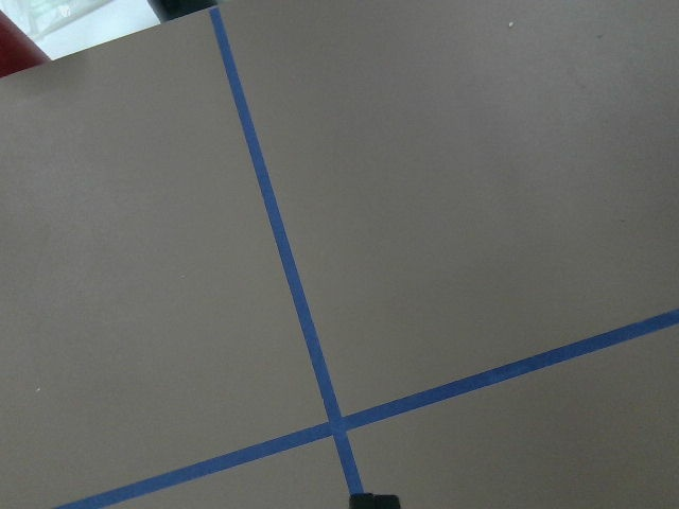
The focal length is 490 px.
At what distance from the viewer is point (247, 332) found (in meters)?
0.39

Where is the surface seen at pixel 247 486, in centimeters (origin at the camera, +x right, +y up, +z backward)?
(-6.7, -16.5, -35.6)

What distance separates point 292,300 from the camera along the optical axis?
388mm

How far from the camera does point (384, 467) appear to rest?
35.1cm

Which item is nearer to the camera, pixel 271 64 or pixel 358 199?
pixel 358 199

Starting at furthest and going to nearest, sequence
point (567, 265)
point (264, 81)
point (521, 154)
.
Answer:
point (264, 81) → point (521, 154) → point (567, 265)

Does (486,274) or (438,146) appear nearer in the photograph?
(486,274)

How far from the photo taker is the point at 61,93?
45.7cm

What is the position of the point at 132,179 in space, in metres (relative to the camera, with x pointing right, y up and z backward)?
(-0.180, 0.067, -0.428)

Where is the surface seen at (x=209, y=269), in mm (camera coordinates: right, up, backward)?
(-106, -10, -401)

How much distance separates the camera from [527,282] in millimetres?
375

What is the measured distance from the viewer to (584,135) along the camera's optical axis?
1.319 feet

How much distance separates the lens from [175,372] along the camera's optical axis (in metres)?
0.38

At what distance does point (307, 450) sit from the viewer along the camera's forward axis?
0.36 meters

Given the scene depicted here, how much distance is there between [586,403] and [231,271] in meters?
0.28

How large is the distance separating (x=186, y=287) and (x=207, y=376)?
0.07m

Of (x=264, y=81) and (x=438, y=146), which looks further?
(x=264, y=81)

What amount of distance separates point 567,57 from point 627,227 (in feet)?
0.52

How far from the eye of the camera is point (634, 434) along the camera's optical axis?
0.34 meters

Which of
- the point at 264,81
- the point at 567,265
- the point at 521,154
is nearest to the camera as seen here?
the point at 567,265

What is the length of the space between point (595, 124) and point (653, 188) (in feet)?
0.22

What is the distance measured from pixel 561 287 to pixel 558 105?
0.16 m

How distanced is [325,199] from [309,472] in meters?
0.21
